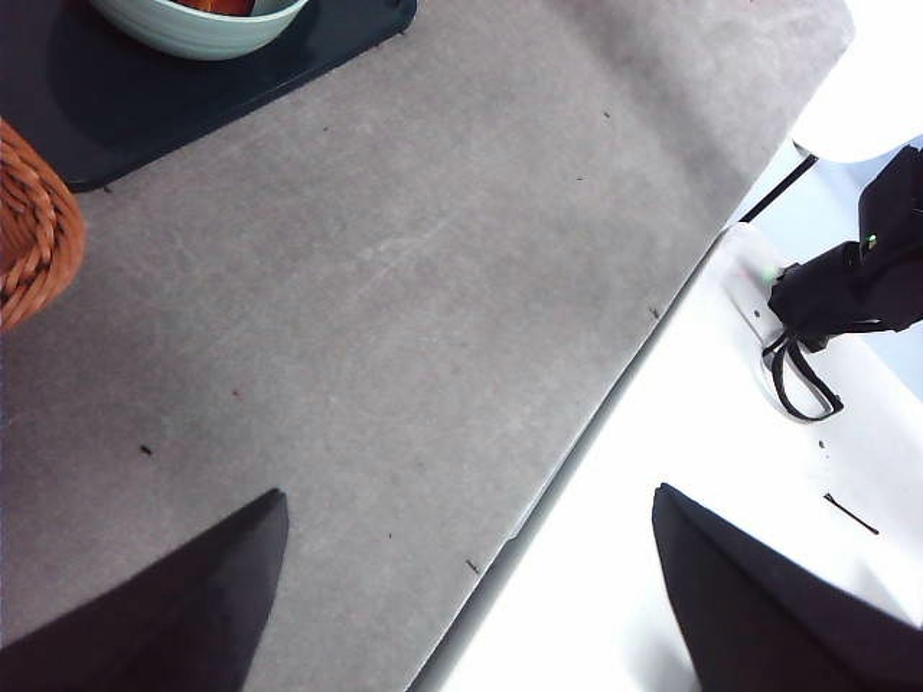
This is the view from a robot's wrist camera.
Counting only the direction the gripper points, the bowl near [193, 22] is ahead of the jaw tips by 21.1 centimeters.
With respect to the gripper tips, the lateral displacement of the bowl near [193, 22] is 12.1 centimeters to the left.
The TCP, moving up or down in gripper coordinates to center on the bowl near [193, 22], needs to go 10.3 centimeters up.
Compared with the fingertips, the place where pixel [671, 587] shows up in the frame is lower.
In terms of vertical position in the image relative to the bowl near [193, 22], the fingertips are further down.
